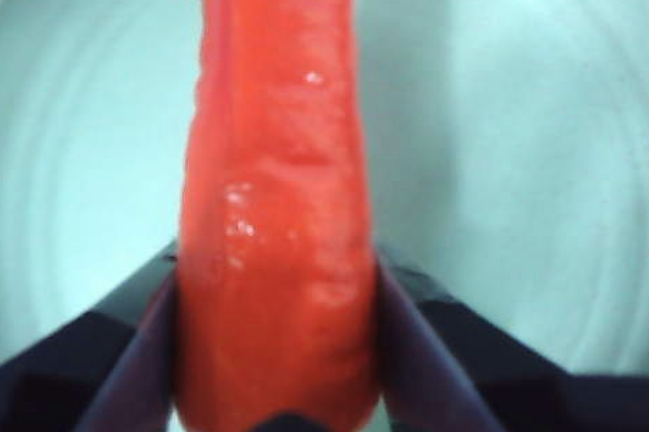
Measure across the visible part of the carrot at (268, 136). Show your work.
Actual size ≈ 3.0 cm
Opposite edges: (189, 136), (361, 136)
Size in the image = 361 − 189 = 172 px
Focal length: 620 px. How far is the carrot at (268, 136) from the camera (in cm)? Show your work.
Distance = focal length × actual size / size in the image = 620 × 3.0 / 172 = 10.8 cm
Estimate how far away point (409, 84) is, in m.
0.16
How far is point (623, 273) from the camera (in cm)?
14.3
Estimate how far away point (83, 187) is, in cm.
17.8
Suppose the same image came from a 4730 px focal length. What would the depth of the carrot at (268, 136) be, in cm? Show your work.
Distance = focal length × actual size / size in the image = 4730 × 3.0 / 172 = 82.5 cm
